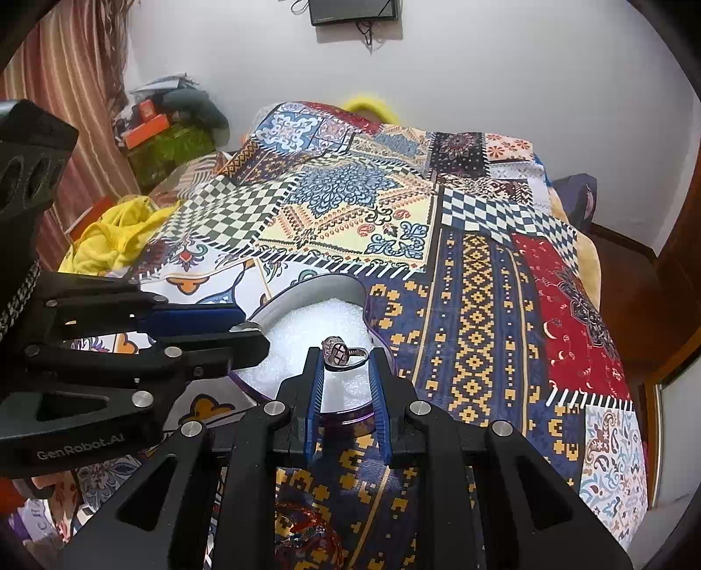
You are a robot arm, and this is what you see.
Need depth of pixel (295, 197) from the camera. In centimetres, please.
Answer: 30.0cm
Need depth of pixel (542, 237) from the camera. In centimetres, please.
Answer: 25.8cm
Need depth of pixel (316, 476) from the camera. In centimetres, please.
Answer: 11.8cm
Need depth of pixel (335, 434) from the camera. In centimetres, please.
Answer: 13.1cm
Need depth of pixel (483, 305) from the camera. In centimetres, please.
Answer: 17.9cm
